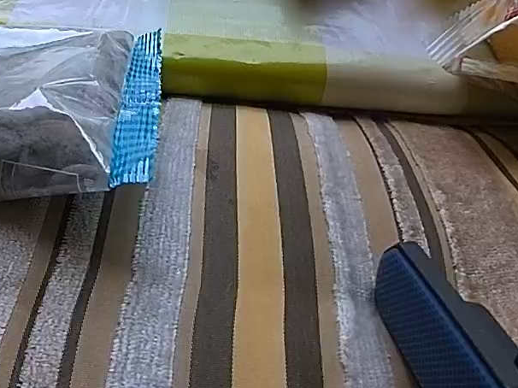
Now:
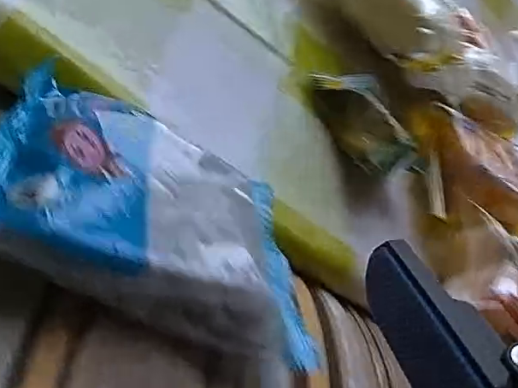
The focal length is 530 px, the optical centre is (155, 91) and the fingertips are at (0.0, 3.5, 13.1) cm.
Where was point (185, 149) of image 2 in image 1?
[30, 34]
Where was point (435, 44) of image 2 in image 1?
out of view
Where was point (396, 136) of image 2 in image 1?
out of view
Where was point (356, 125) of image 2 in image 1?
out of view
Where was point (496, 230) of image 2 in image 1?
out of view
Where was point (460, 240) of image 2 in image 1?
out of view
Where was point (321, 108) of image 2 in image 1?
out of view
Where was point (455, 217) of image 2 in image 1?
out of view
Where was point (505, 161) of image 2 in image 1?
out of view
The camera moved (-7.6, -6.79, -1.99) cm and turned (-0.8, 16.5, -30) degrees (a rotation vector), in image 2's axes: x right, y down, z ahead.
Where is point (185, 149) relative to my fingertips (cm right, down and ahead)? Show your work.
Same point in image 1: (30, 34)
Lens distortion: small
Corrected for the turn = (30, 34) rotated by (0.8, -16.5, 30) degrees = (-86, -83)
Shift in x = -86 - 185 = -271 px
Pixels from centre = -86 - 155 = -241 px
Depth = (focal length * move right - pixels from centre * move ahead) / shift = (530 * (-7.6) - (-241) * (-1.99)) / (-271) = (-4028 - 479.59) / (-271) = -4507.59 / (-271) = 16.6 cm
Right of the camera = (x - centre x) * depth / focal length = (185 - 155) * 16.6 / 530 = 0.9 cm
Down from the camera = (y - centre y) * depth / focal length = (149 - 91) * 16.6 / 530 = 1.8 cm
Offset = (right, down, depth) - fingertips = (0.9, 1.8, 16.6) - (0.0, 3.5, 13.1) = (0.9, -1.7, 3.5) cm
Is that point where the fingertips would close? no
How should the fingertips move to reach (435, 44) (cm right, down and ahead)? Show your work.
Same point in image 1: out of view, so can't triangulate
Depth by eye: about 25.2 cm
Right of the camera: about 14.9 cm
Down from the camera: about -2.5 cm
Offset = (right, down, depth) - fingertips = (14.9, -2.5, 25.2) - (0.0, 3.5, 13.1) = (14.9, -6.0, 12.1) cm
Is that point where the fingertips would close? no
